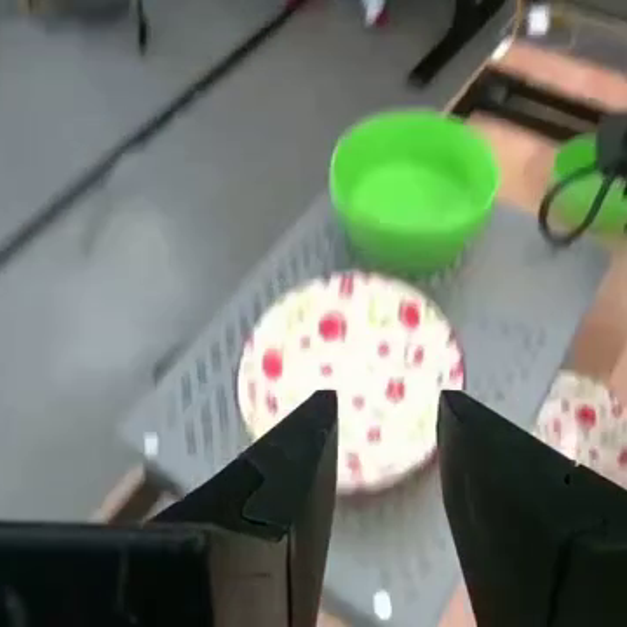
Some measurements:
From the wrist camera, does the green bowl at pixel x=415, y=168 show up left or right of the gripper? Right, I think.
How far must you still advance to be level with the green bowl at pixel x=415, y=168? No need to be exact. Around 38 cm forward.
